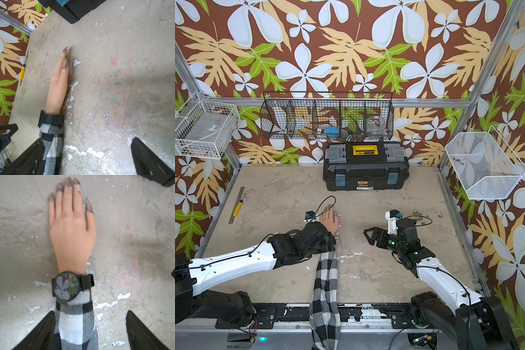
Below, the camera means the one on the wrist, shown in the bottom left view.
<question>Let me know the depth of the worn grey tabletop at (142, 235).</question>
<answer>283 mm</answer>
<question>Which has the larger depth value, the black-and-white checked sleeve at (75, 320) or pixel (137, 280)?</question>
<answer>pixel (137, 280)</answer>
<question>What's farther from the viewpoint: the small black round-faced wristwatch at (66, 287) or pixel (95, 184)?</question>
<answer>pixel (95, 184)</answer>
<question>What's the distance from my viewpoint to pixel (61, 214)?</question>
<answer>177 mm</answer>
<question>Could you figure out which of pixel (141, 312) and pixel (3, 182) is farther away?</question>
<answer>pixel (141, 312)</answer>
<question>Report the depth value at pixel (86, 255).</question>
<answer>173 mm</answer>
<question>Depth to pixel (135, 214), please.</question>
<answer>282 mm</answer>
